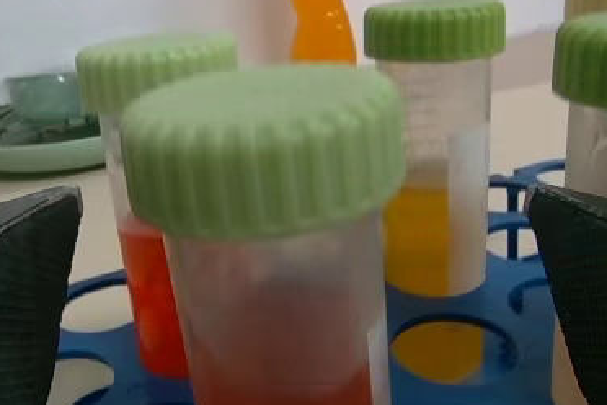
**Can the hand, opened 5 cm, get around the green cap @ 274,151? Reply YES or NO.**
YES

**Tell me how far into the scene the green cap @ 274,151 sits, measured from the camera. Use centimetres. Round it. Answer in a sentence.**
The camera is 7 cm from the green cap @ 274,151.

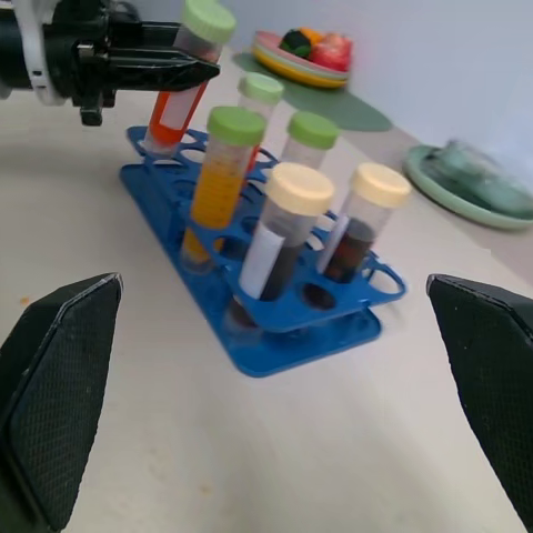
**Tell me how far into the scene the green cap @ 310,128 sits, measured from the camera. Use centimetres. Round it. Answer in a sentence.**
The camera is 30 cm from the green cap @ 310,128.

